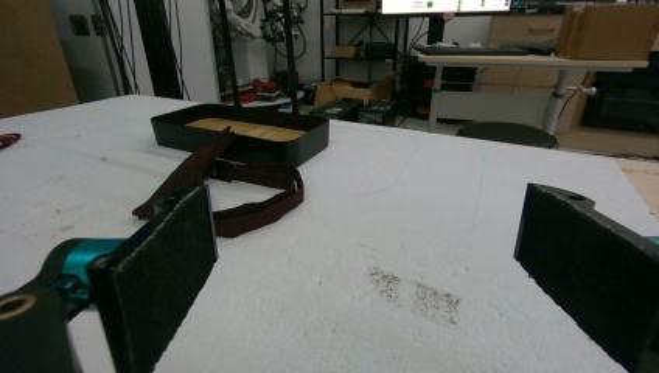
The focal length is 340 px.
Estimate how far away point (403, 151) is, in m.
0.38
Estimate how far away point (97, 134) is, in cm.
43.9
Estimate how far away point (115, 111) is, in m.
0.55
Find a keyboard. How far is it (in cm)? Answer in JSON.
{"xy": [429, 50], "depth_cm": 144.7}
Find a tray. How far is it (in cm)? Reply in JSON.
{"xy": [268, 143], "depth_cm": 32.2}
